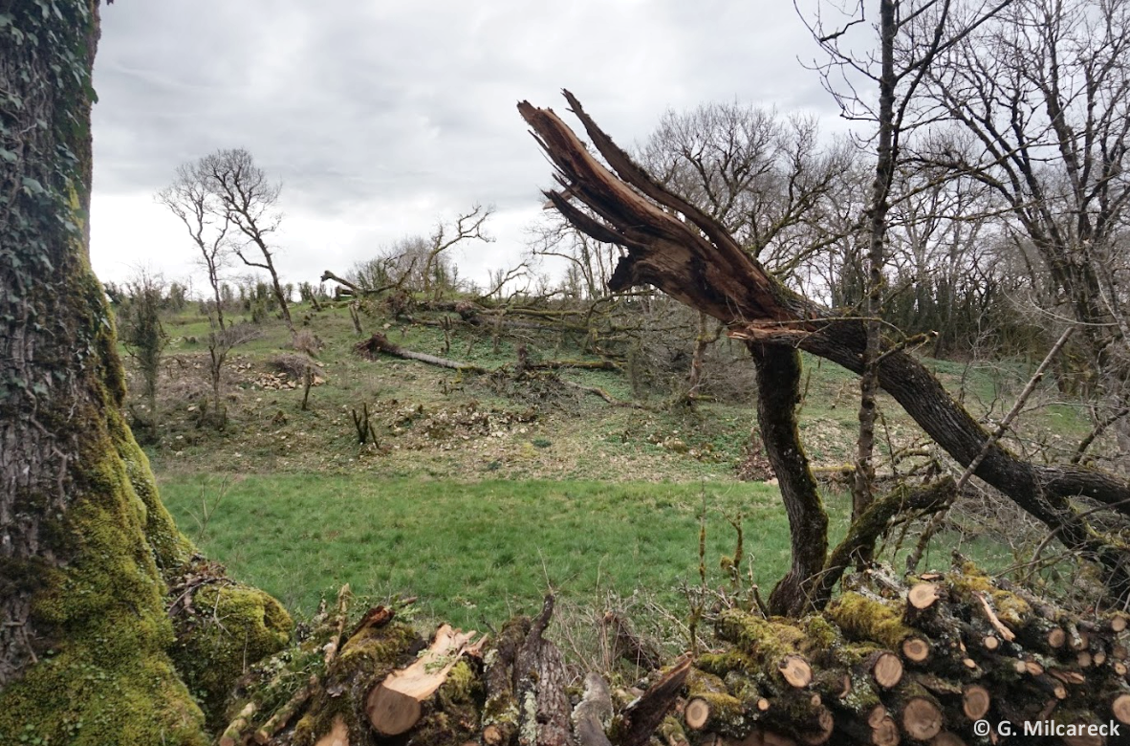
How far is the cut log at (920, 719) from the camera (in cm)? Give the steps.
Edge pixels: (922, 697), (922, 741)
Real span ≈ 16.1 cm
Span in pixels = 741 - 697 = 44 px
Focal length ≈ 550 px
Depth = focal length · real span / span in pixels = 550 · 16.1 / 44 = 201.2 cm
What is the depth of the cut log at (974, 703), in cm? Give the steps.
Edge pixels: (973, 684), (973, 721)
Real span ≈ 13.9 cm
Span in pixels = 721 - 684 = 37 px
Depth = focal length · real span / span in pixels = 550 · 13.9 / 37 = 206.6 cm
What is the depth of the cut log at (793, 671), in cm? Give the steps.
Edge pixels: (779, 671), (812, 671)
Real span ≈ 13.1 cm
Span in pixels = 812 - 779 = 33 px
Depth = focal length · real span / span in pixels = 550 · 13.1 / 33 = 218.3 cm
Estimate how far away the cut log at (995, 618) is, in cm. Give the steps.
Edge pixels: (975, 592), (1013, 641)
Real span ≈ 24.3 cm
Span in pixels = √((1013 - 975)² + (641 - 592)²) = 62 px
Depth = focal length · real span / span in pixels = 550 · 24.3 / 62 = 215.6 cm
